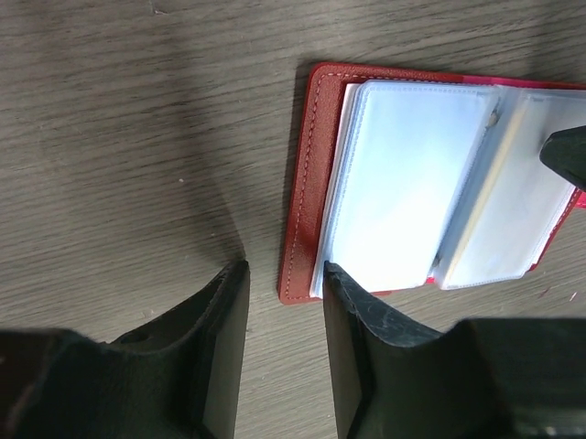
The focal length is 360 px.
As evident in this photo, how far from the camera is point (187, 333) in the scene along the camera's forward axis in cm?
7.1

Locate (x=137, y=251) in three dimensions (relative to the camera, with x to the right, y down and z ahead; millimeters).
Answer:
(-58, 11, 134)

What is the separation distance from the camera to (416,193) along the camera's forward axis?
0.148 m

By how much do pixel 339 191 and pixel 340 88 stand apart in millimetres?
38

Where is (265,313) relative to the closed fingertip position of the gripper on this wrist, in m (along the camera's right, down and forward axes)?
(-0.010, 0.025, 0.022)

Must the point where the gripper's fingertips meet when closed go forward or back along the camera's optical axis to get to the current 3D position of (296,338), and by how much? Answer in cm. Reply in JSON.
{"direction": "forward", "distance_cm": 3.9}

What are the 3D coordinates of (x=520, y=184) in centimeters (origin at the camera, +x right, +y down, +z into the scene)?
(10.1, -1.7, 15.9)

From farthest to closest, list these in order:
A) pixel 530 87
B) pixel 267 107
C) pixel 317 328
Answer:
pixel 317 328
pixel 530 87
pixel 267 107

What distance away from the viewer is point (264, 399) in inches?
8.25

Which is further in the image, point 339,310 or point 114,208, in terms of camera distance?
point 114,208

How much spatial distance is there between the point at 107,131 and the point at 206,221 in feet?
0.149

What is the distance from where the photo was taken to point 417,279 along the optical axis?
17.6 centimetres

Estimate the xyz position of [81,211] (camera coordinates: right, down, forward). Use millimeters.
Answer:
(-71, -3, 119)

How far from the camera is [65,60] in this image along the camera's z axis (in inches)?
3.79

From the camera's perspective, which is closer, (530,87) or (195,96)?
(195,96)

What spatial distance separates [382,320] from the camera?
0.081m

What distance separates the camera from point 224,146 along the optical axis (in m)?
0.122

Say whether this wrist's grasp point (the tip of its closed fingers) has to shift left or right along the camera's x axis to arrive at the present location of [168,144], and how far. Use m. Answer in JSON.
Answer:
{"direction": "left", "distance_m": 0.037}

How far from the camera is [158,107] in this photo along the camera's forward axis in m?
0.109

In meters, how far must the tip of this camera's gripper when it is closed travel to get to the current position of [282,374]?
0.086

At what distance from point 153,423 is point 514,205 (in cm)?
17.1

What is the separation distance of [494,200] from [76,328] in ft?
0.610

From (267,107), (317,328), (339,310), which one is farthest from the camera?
(317,328)

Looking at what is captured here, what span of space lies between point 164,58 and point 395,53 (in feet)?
0.247

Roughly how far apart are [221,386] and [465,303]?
0.599ft

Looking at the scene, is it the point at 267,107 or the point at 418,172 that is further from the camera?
the point at 418,172

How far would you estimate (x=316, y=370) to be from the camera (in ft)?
0.688
